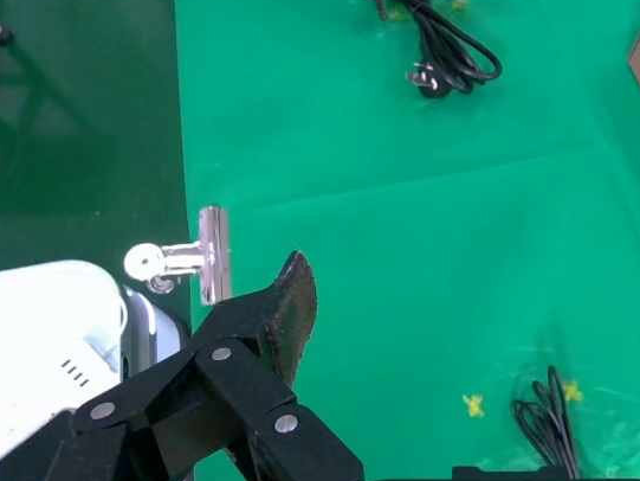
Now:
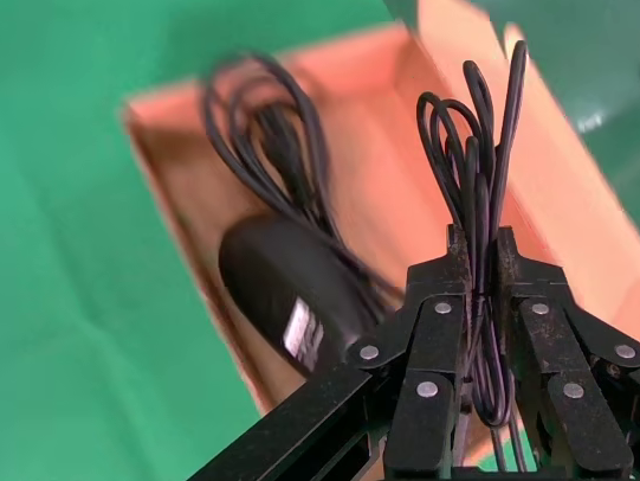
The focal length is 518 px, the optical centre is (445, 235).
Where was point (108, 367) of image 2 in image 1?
[611, 168]
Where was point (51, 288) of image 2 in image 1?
[581, 120]
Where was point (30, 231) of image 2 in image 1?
[570, 89]
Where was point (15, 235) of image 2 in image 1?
[563, 90]
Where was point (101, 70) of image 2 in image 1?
[600, 14]
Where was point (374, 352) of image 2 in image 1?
on the gripper
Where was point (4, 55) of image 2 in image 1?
[553, 1]
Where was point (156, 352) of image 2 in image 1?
[637, 168]
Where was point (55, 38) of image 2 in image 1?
out of view
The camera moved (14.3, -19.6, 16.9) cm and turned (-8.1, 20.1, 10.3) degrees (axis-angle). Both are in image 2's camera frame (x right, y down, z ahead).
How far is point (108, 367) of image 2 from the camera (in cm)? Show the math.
Match in image 1: (611, 168)
Lens distortion: small
Without the rotation = (611, 168) rotated by (8.1, -20.1, -10.3) degrees = (406, 84)
Shift in x = 406 - 108 = 298 px
Pixels from centre = 406 - 445 = -39 px
Depth = (focal length * move right - pixels from centre * move ahead) / shift = (518 * 14.3 - (-39) * 16.9) / 298 = (7407.4 - (-659.1)) / 298 = 8066.5 / 298 = 27.1 cm
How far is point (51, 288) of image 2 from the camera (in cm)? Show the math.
Match in image 1: (581, 120)
Lens distortion: small
Without the rotation = (581, 120) rotated by (8.1, -20.1, -10.3) degrees = (369, 37)
Shift in x = 369 - 51 = 318 px
Pixels from centre = 369 - 445 = -76 px
Depth = (focal length * move right - pixels from centre * move ahead) / shift = (518 * 14.3 - (-76) * 16.9) / 318 = (7407.4 - (-1284.4)) / 318 = 8691.8 / 318 = 27.3 cm
